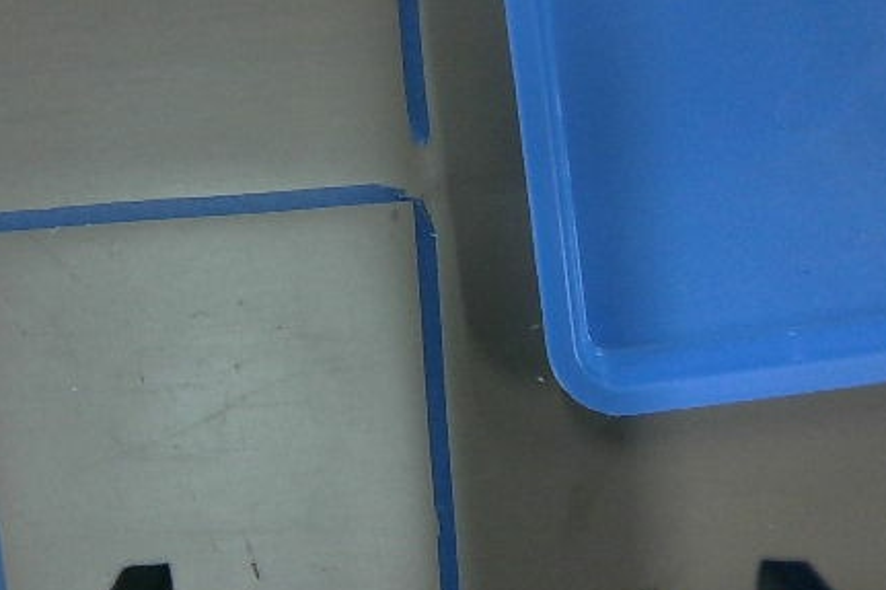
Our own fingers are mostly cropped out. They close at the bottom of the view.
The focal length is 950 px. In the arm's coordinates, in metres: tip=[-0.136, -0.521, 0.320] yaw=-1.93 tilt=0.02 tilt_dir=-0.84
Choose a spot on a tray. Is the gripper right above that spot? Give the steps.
Tray: at (782, 21)
Where the gripper would land: (419, 281)
Error right in the picture ≈ 0.179 m
Error up in the picture ≈ 0.126 m
Picture right, in the arm's axes = (cos(yaw), sin(yaw)) = (cos(-1.93), sin(-1.93)) = (-0.352, -0.936)
Picture up, in the arm's axes = (-sin(yaw), cos(yaw)) = (0.936, -0.352)
Move = error right × picture right + error up × picture up = 0.179 × (-0.352, -0.936) + 0.126 × (0.936, -0.352) = (0.055, -0.212) m
Goal = tip + move = (-0.136, -0.521) + (0.055, -0.212) = (-0.081, -0.733) m
Distance to move = √(0.055² + (-0.212)²) = 0.219 m
Lined up (within 0.02 m)? 0.219 ≥ 0.02, so no
